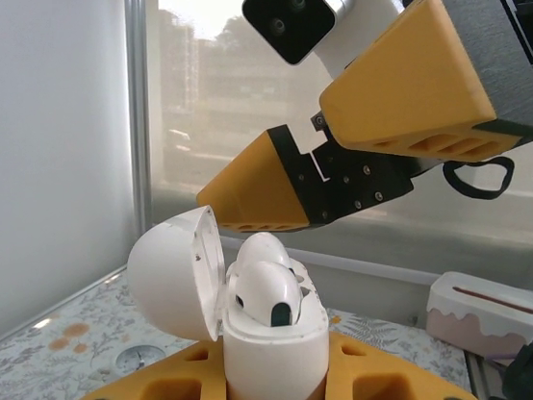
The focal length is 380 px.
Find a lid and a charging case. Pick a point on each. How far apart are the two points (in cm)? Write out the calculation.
Lid: pixel (176, 262), depth ~ 7.9 cm
Charging case: pixel (182, 289), depth ~ 7.8 cm
Gap in the image plane ~ 0.6 cm
Depth gap = 7.9 - 7.8 = 0.1 cm
Straight-line distance = sqrt(gap in the image plane**2 + depth gap**2) = sqrt(0.6**2 + 0.1**2) = 0.6 cm
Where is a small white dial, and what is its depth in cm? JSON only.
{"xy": [138, 357], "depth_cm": 53.2}
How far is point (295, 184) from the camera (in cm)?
21.5
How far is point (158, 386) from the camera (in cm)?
7.2
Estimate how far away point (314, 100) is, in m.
0.775
